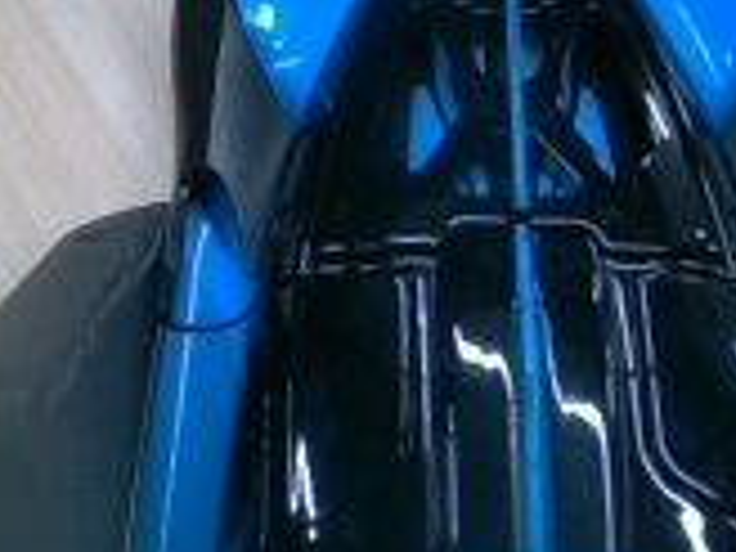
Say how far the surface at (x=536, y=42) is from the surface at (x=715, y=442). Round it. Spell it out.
four centimetres

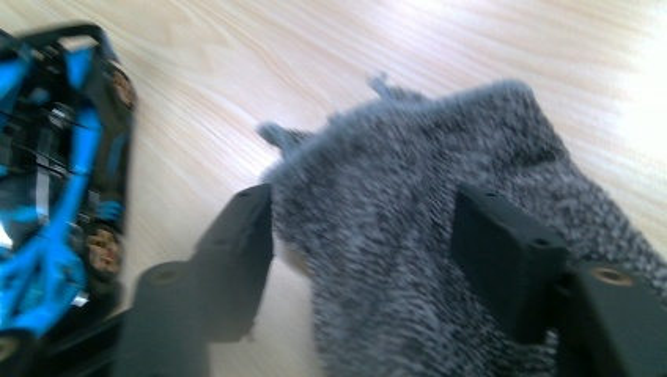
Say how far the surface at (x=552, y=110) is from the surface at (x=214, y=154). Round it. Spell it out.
sixteen centimetres

